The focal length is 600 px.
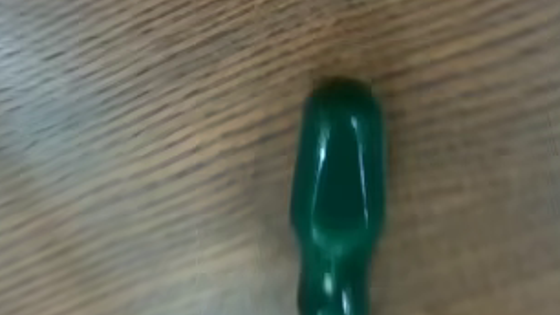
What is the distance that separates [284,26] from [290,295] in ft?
0.207

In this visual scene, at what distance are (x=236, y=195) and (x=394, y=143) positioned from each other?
1.45 inches

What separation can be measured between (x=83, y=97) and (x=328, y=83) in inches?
2.06

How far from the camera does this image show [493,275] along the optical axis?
13.6 cm

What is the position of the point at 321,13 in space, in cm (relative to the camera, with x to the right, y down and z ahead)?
(0.8, -2.9, 12.0)

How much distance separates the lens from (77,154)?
0.134 meters

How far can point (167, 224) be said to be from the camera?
0.138m

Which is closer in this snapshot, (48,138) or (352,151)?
(352,151)

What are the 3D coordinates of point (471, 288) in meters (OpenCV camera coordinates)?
(0.046, 0.031, 0.138)

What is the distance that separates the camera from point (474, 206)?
13.1 centimetres

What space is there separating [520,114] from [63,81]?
0.318 ft

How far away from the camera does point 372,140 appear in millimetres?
111

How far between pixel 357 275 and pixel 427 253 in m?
0.022

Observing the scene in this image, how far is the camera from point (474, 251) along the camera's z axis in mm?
134

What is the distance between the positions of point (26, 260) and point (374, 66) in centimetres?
9.4

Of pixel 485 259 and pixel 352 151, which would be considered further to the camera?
pixel 485 259

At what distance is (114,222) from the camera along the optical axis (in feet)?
0.455

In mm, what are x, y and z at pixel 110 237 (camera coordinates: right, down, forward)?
(-39, 19, 140)

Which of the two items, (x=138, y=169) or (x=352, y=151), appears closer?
(x=352, y=151)

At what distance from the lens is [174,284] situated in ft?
0.469

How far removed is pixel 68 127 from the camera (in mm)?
132
